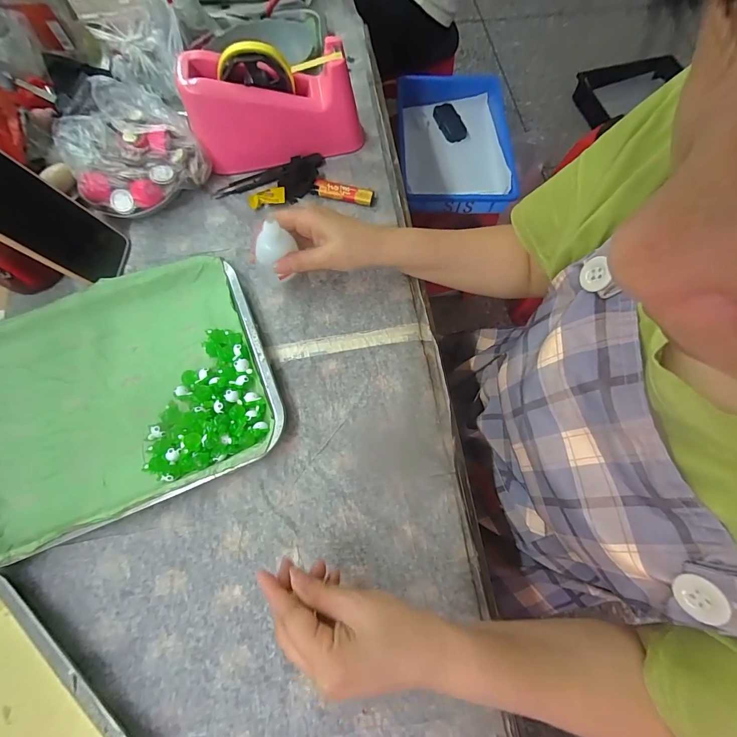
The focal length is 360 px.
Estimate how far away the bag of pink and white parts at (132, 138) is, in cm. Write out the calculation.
Endpoints: (90, 77), (162, 208)
Actual size: about 18.2 cm
Apparent size = sqrt((162 - 90)^2 + (208 - 77)^2) = 149 px
Distance from the camera = focal length * actual size / apparent size = 360 * 18.2 / 149 = 44.0 cm
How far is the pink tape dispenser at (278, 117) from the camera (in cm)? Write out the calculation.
Endpoints: (188, 120), (352, 88)
Actual size: about 20.1 cm
Apparent size = sqrt((352 - 188)^2 + (120 - 88)^2) = 167 px
Distance from the camera = focal length * actual size / apparent size = 360 * 20.1 / 167 = 43.3 cm
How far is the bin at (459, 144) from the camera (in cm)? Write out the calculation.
Endpoints: (459, 74), (459, 214)
Actual size: about 32.0 cm
Apparent size = 214 - 74 = 140 px
Distance from the camera = focal length * actual size / apparent size = 360 * 32.0 / 140 = 82.3 cm
